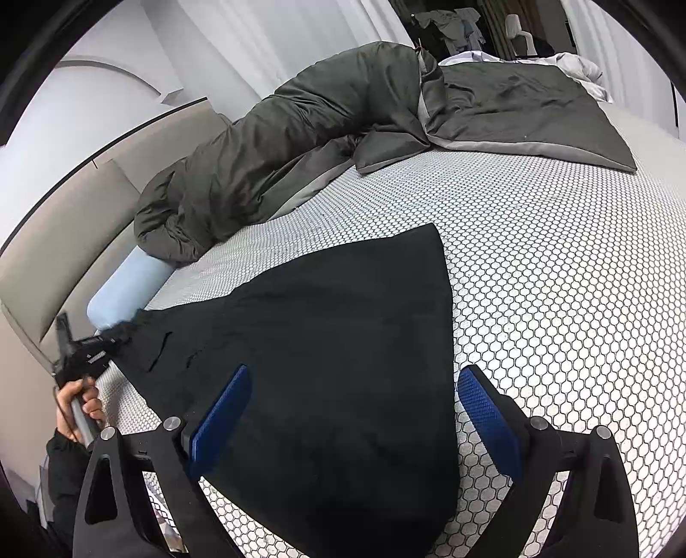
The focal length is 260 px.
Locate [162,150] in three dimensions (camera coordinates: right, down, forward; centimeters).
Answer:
(-118.4, -88.0, 114.9)

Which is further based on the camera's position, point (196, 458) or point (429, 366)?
point (429, 366)

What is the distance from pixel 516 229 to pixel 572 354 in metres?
0.17

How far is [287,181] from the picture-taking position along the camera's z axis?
26.71 inches

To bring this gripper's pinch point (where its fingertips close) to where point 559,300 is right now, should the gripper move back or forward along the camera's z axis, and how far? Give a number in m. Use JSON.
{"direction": "forward", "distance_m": 0.052}

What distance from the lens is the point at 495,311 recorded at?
0.21 metres

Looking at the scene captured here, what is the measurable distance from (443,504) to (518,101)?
818mm

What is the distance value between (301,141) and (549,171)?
646 millimetres

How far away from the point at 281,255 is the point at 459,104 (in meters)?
0.61

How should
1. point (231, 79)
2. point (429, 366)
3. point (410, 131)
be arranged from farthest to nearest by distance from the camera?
point (231, 79) → point (410, 131) → point (429, 366)

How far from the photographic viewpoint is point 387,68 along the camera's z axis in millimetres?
550

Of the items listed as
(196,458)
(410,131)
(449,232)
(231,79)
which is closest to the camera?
(196,458)

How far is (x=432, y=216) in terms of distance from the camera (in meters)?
0.36

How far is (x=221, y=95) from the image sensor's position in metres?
1.56

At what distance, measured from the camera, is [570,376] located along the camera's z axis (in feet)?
0.45

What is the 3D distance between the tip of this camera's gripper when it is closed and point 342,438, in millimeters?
76

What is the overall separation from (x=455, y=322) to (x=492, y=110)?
60.4cm

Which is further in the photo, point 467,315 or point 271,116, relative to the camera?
point 271,116

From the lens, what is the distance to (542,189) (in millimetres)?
295

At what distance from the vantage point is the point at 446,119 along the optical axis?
0.53 meters

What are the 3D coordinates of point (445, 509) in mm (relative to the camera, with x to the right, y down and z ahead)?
(55, 130, 112)

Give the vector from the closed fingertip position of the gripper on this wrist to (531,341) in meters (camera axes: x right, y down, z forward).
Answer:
(0.138, 0.002, 0.041)

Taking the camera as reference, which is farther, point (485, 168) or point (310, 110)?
point (310, 110)

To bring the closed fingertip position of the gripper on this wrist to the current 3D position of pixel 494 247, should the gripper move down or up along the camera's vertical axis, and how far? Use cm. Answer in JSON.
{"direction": "up", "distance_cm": 8.7}

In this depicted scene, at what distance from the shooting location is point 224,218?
69.1cm

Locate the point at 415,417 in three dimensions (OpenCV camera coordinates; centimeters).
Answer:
(4.2, 8.5, 16.3)

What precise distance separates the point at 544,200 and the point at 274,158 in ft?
2.19
